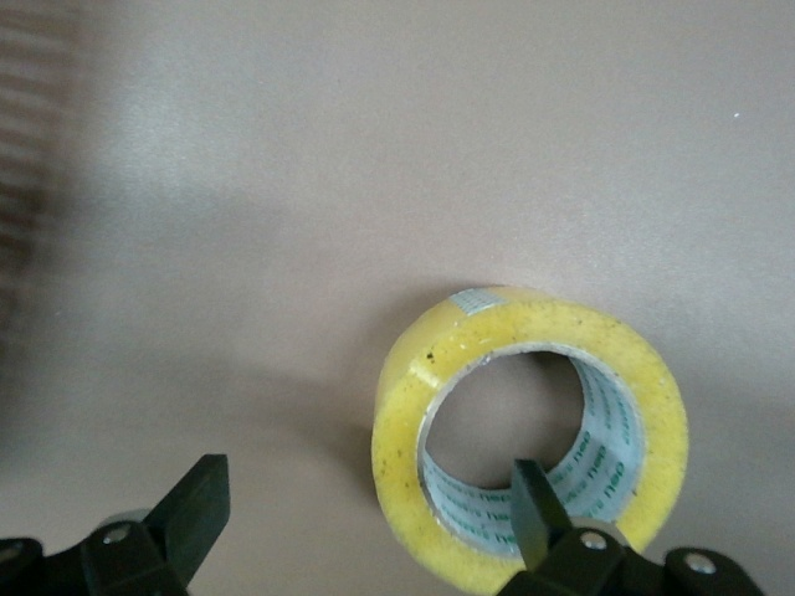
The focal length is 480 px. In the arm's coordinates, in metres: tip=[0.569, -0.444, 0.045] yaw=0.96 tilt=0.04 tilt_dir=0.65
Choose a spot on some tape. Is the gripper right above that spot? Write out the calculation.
Tape: at (619, 477)
Spot straight below the gripper: (371, 485)
Gap right in the image ≈ 0.092 m
Gap up in the image ≈ -0.005 m
Image right, in the arm's axes = (cos(yaw), sin(yaw)) = (cos(0.96), sin(0.96)) = (0.574, 0.819)
Image up, in the arm's axes = (-sin(yaw), cos(yaw)) = (-0.819, 0.574)
Move = gap right · image right + gap up · image up = 0.092 · (0.574, 0.819) + (-0.005) · (-0.819, 0.574) = (0.057, 0.072) m
Goal = tip + move = (0.569, -0.444) + (0.057, 0.072) = (0.626, -0.372) m
Length of the move = √(0.057² + 0.072²) = 0.092 m
Lined up (within 0.02 m)? 0.092 ≥ 0.02, so no
